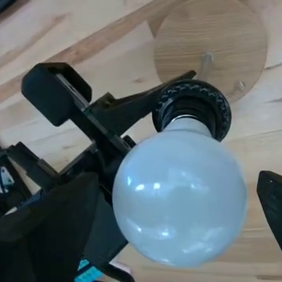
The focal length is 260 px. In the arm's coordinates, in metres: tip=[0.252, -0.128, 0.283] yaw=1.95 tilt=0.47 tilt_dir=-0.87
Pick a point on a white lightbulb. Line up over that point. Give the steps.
White lightbulb: at (179, 195)
Where the gripper would land: (186, 183)
Offset right in the picture ≈ 0.003 m
Offset up in the picture ≈ 0.005 m (measured in the arm's xy plane; from this camera angle, the point appears below the landing spot)
Picture right, in the arm's axes = (cos(yaw), sin(yaw)) = (cos(1.95), sin(1.95)) = (-0.370, 0.929)
Picture up, in the arm's axes = (-sin(yaw), cos(yaw)) = (-0.929, -0.370)
Move = offset right * picture right + offset up * picture up = 0.003 * (-0.370, 0.929) + 0.005 * (-0.929, -0.370) = (-0.006, 0.001) m
New position = tip + move = (0.252, -0.128) + (-0.006, 0.001) = (0.246, -0.127) m
Length of the move = sqrt((-0.006)^2 + 0.001^2) = 0.006 m
Lined up before moving (within 0.02 m)? 0.006 < 0.02, so yes
